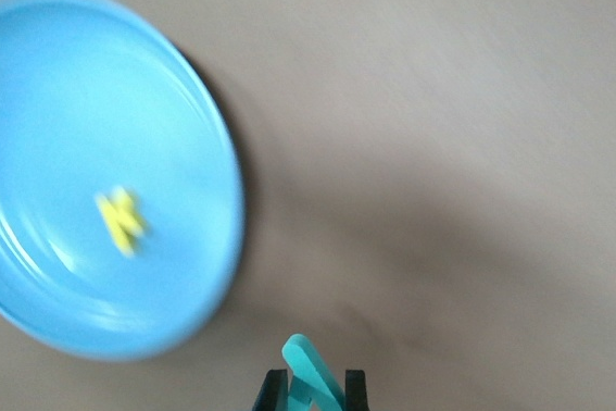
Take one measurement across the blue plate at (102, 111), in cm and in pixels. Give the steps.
Actual span ≈ 19.2 cm
Edges: (116, 3), (116, 359)
Span in the image = 359 - 3 = 356 px
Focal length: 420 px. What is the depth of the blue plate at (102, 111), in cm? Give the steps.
Distance from the camera = focal length · actual span / span in the image = 420 · 19.2 / 356 = 22.7 cm
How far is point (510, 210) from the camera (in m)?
0.212
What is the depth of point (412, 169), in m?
0.216
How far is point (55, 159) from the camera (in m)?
0.248
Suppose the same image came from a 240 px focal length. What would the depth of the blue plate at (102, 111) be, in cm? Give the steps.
Distance from the camera = focal length · actual span / span in the image = 240 · 19.2 / 356 = 12.9 cm
